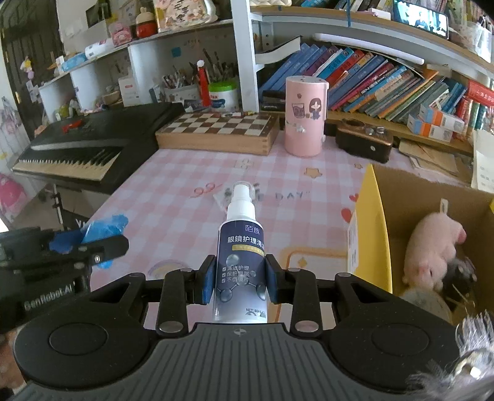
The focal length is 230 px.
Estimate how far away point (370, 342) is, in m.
0.045
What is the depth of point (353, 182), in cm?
40.0
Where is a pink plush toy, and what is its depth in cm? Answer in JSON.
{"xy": [432, 247], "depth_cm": 20.3}
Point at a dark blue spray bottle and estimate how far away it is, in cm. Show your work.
Pixel: (241, 256)
Edges: (217, 252), (264, 252)
Apparent size = 264 - 217 = 47 px
Real size ≈ 2.8 cm
Distance from the camera = focal length × real size / apparent size = 230 × 2.8 / 47 = 13.7 cm
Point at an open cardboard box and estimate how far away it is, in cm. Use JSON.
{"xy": [398, 200], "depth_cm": 24.9}
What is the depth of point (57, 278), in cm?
9.0
